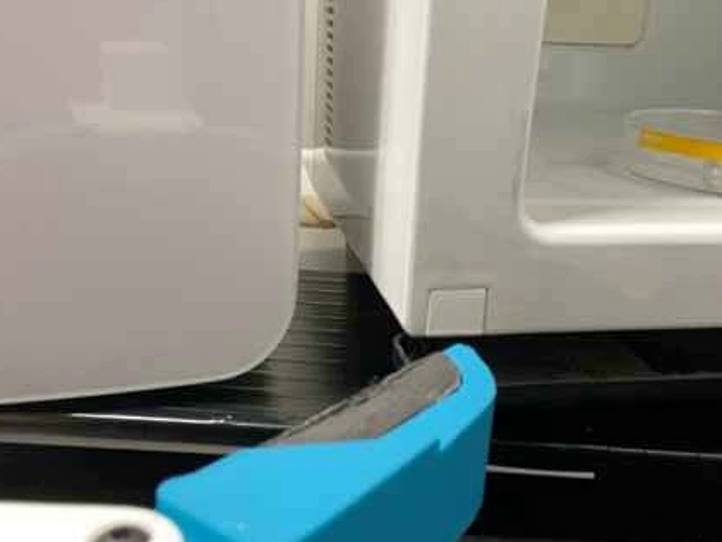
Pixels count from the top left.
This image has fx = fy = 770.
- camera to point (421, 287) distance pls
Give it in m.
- About 0.227 m
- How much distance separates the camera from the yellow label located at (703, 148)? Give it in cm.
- About 28.9 cm
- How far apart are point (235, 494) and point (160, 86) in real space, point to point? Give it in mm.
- About 176 mm
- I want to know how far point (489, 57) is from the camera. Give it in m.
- About 0.205 m
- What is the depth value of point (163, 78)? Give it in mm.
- About 227 mm
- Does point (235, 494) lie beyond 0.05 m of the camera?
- Yes
